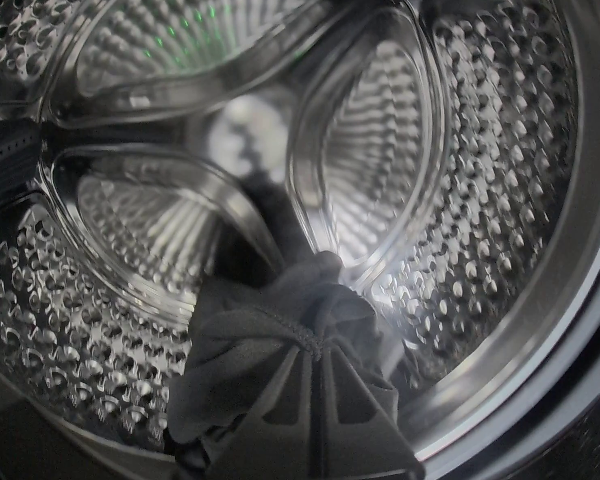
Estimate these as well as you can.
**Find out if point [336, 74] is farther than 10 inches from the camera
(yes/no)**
No.

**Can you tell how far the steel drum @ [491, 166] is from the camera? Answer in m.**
0.164 meters.

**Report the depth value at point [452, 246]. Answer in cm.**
21.6 centimeters.

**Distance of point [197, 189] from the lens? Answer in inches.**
7.8 inches.

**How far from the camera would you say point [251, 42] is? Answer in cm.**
14.3 centimeters.

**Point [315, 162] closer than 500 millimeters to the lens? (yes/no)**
Yes.

